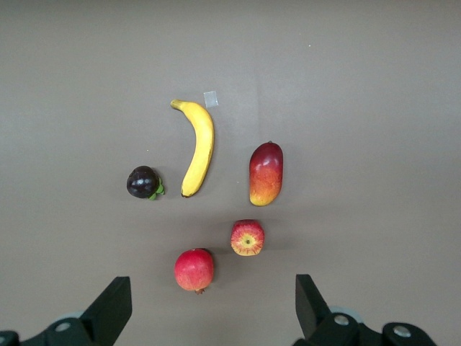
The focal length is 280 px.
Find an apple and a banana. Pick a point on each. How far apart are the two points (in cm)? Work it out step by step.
Apple: at (247, 236), depth ≈ 51.2 cm
Banana: at (194, 112), depth ≈ 52.5 cm
Difference across the image ≈ 25.0 cm
Depth difference = 52.5 - 51.2 = 1.3 cm
Total distance = √(difference across the image² + depth difference²) = √(25.0² + 1.3²) = 25.0 cm
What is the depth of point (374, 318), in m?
0.581
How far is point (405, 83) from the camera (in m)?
0.532
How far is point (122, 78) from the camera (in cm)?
55.0
